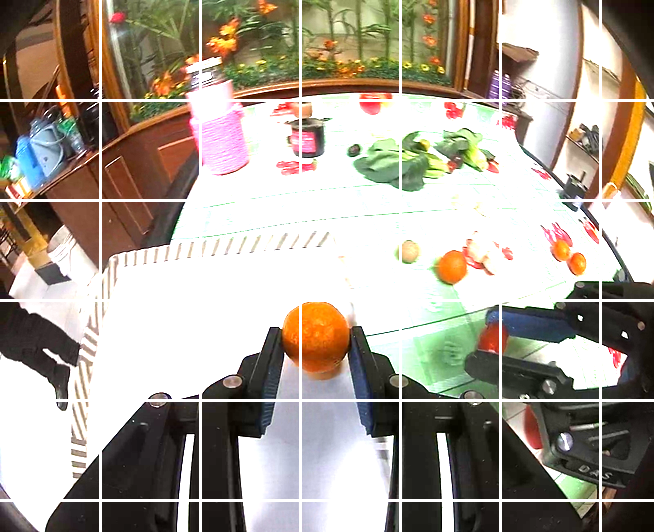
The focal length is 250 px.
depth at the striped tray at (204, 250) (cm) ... 21.2
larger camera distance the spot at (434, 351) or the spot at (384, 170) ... spot at (384, 170)
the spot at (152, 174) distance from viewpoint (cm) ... 105.4
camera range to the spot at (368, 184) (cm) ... 32.4
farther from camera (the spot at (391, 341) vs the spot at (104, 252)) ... spot at (104, 252)
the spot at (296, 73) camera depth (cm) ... 92.9
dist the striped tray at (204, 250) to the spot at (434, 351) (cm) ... 21.6
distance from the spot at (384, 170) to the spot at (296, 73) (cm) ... 100.5
